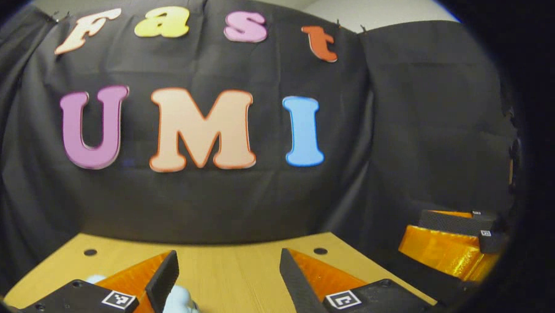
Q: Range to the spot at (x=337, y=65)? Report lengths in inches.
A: 33 in
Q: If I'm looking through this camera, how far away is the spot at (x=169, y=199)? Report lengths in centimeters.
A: 57 cm
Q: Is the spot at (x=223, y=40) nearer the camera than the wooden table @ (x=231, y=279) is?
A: Nope
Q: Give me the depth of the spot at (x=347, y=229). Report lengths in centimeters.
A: 85 cm
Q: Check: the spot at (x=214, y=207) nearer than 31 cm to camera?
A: Nope
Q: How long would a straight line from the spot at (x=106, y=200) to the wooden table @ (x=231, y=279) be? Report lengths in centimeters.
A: 53 cm
